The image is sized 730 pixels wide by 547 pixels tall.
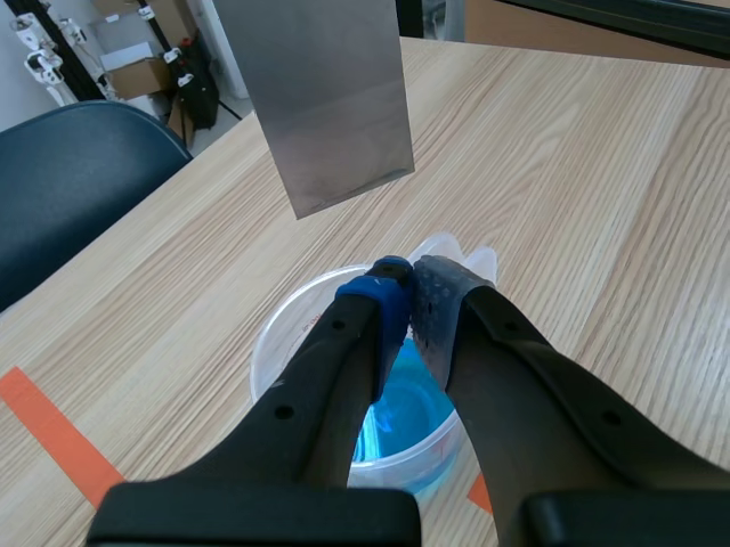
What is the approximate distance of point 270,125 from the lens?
0.124 meters

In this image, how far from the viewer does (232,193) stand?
1.359 feet

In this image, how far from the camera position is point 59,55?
1.404 meters

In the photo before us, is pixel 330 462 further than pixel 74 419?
No

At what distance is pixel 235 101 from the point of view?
2.104 meters

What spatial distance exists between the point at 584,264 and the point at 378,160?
0.203 metres

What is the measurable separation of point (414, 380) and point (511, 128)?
0.265m

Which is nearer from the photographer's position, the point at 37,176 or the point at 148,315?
the point at 148,315

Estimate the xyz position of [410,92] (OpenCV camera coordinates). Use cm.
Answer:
(4.3, -19.8, 46.8)

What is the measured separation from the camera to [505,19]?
0.676 metres

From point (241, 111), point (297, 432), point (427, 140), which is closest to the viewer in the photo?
point (297, 432)

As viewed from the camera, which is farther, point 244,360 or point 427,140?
point 427,140

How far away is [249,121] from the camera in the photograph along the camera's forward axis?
19.46 inches

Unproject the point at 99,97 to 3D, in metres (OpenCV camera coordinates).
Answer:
(-0.952, -0.653, 1.570)

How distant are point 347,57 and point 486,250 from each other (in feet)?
0.380

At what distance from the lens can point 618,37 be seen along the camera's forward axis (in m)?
0.528

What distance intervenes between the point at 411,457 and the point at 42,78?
5.384 feet

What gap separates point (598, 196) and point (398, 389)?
210 mm

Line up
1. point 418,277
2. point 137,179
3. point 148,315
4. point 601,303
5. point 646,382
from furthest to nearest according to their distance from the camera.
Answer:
point 137,179 → point 148,315 → point 601,303 → point 646,382 → point 418,277

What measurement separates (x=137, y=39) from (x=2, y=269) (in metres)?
1.884

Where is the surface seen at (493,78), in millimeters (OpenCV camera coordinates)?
(127, -209, 457)

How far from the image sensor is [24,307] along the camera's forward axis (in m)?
0.368

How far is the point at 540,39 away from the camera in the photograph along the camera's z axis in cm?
64.3
